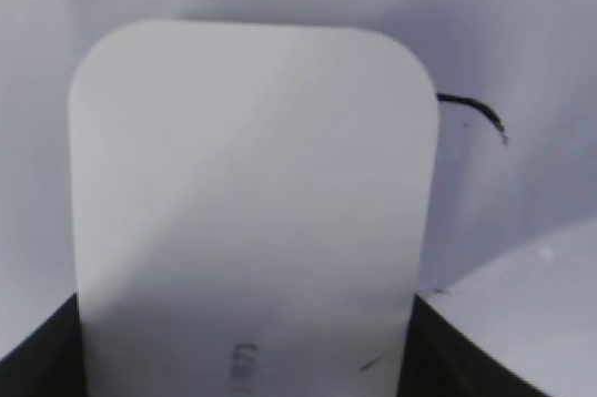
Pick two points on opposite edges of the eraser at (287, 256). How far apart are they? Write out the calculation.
Real size ≈ 6.1 cm
Endpoints: (76, 256), (420, 256)
Size in the image = 420 - 76 = 344 px
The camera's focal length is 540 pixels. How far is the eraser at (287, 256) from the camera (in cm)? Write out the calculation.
Distance from the camera = focal length * real size / size in the image = 540 * 6.1 / 344 = 9.6 cm
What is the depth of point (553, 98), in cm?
11.4
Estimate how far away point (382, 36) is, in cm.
8.6
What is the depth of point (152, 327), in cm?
10.1
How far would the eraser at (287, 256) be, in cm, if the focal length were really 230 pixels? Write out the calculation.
Distance from the camera = focal length * real size / size in the image = 230 * 6.1 / 344 = 4.1 cm
